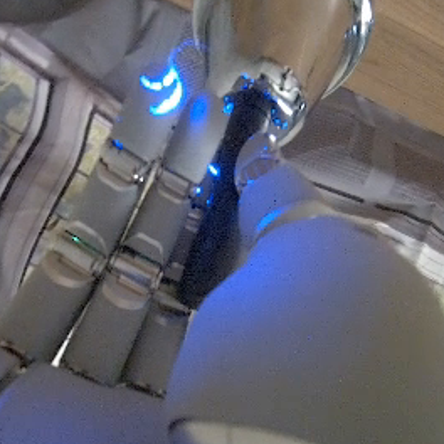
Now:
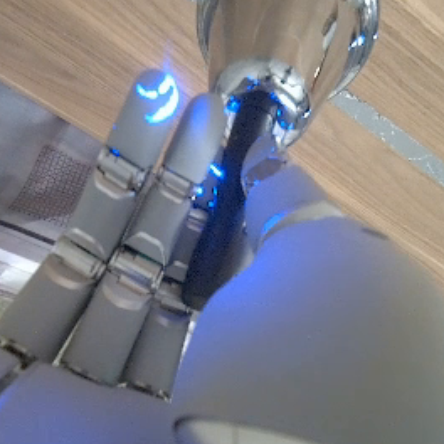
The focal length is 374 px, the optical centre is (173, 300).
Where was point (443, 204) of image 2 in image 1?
out of view
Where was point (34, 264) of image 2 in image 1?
hidden
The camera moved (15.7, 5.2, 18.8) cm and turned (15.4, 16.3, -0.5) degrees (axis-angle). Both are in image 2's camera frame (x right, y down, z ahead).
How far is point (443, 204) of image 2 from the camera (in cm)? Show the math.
Match in image 1: out of view, so can't triangulate
Estimated depth ~ 36.7 cm
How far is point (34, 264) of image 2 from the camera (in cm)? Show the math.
Match in image 1: hidden, so can't triangulate
Estimated depth ~ 43.9 cm
